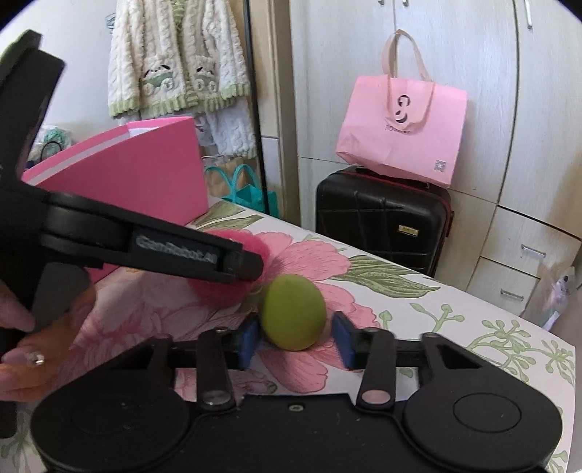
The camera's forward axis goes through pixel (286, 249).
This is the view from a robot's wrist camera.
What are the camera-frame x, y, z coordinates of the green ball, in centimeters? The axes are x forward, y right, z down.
(13.1, 0.0, 2.8)
